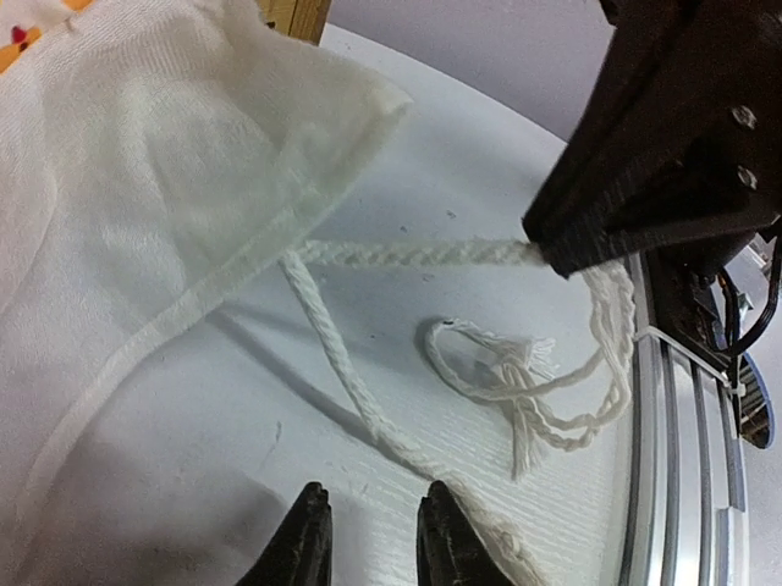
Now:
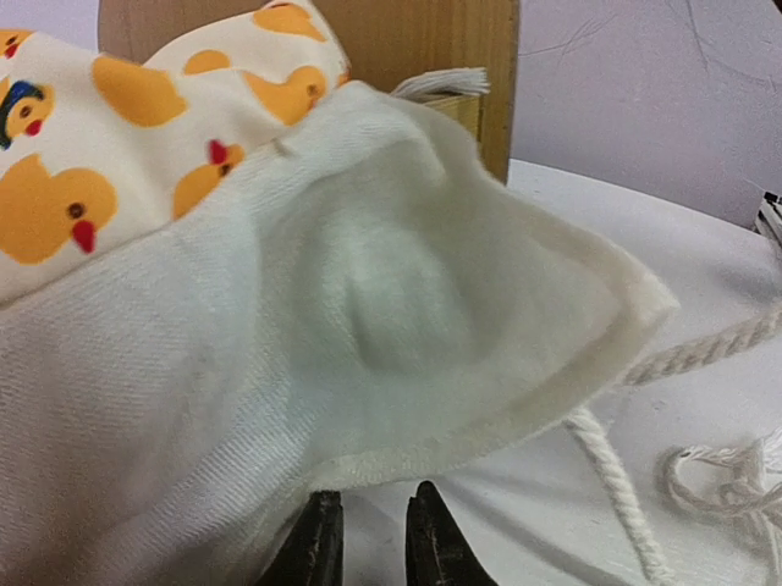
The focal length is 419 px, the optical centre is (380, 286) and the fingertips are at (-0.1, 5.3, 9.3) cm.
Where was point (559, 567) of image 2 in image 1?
[306, 399]
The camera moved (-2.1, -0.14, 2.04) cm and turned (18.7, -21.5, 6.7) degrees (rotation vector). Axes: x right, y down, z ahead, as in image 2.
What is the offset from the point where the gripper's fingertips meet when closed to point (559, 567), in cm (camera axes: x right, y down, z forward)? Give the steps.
Match in image 1: (306, 399)
Lens distortion: too large to triangulate
Estimated depth ≈ 9.2 cm
Right of the camera ≈ 5.0 cm
Down from the camera ≈ 7.9 cm
From the fingertips = (right, down, depth) − fingertips = (5.0, 7.9, 9.2) − (-0.1, 5.3, 9.3) = (5.1, 2.6, -0.1) cm
Between the fingers? no
